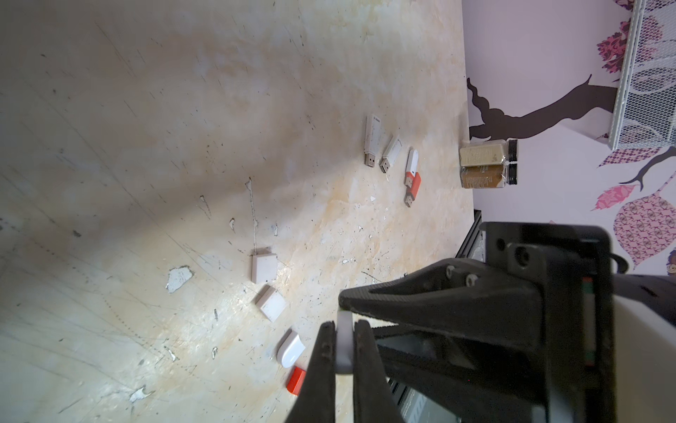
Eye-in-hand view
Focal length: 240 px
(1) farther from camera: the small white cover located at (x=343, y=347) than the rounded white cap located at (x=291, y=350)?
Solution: no
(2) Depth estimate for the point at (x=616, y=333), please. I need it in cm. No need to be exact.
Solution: 9 cm
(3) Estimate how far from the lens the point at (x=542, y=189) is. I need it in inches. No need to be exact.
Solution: 24 in
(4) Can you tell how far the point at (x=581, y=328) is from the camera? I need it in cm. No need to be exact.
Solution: 9 cm
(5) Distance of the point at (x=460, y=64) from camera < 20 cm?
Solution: no
